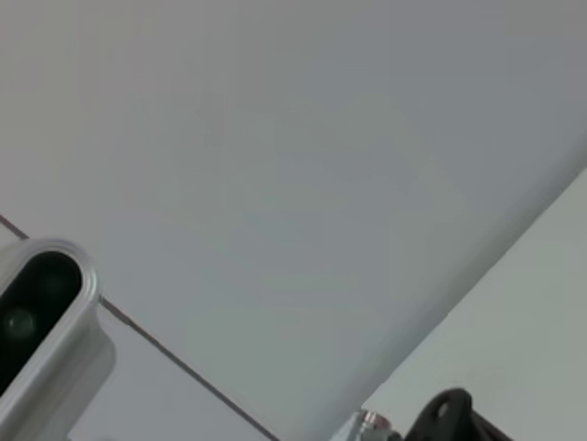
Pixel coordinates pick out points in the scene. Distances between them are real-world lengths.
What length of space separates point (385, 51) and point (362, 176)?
86mm

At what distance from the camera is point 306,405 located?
797mm

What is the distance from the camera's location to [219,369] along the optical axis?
30.46 inches

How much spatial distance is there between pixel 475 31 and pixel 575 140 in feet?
0.379

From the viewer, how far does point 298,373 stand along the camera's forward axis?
79.0cm

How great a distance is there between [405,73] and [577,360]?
0.238 meters

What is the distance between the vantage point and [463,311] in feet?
2.511

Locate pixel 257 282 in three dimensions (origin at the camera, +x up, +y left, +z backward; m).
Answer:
(-0.043, 0.025, -0.766)

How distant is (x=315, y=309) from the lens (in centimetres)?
78.1

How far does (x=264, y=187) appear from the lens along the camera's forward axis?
75.0 centimetres

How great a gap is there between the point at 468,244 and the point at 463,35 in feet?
0.496

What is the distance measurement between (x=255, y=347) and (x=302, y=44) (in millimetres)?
213

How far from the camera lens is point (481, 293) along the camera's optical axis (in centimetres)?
76.6

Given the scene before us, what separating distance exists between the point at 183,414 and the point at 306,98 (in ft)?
0.782

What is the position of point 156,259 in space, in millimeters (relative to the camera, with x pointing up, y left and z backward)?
(-26, 91, -743)

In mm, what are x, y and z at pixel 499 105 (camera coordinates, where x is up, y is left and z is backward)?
(82, -147, -778)

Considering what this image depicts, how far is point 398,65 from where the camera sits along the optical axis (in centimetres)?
75.1

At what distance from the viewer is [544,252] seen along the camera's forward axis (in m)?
0.743
